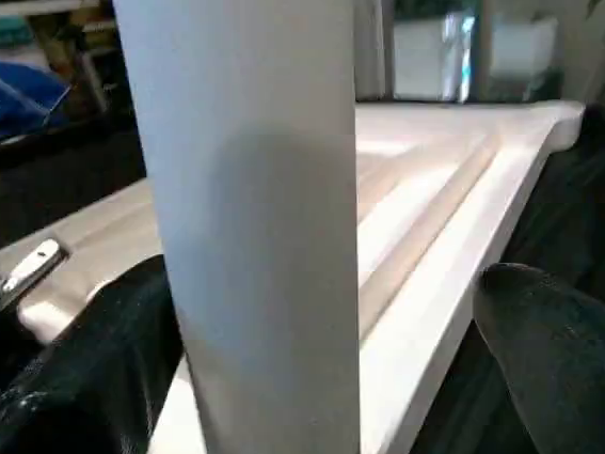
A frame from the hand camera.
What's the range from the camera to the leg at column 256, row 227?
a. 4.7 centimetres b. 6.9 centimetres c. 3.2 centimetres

b. 6.9 centimetres

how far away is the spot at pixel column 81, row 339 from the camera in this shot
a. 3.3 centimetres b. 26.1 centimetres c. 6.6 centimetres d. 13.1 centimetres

c. 6.6 centimetres

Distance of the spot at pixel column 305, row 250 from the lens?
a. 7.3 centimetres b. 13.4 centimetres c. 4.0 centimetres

a. 7.3 centimetres

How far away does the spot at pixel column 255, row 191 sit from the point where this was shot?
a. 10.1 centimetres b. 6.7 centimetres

b. 6.7 centimetres

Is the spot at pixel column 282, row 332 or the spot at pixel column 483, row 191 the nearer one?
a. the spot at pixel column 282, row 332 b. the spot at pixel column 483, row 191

a. the spot at pixel column 282, row 332

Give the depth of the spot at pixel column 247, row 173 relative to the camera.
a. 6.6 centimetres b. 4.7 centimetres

a. 6.6 centimetres

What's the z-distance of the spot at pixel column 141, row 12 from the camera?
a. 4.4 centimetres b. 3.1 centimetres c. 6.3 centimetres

c. 6.3 centimetres

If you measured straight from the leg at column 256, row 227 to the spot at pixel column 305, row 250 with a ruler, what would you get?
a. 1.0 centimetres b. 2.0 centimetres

a. 1.0 centimetres

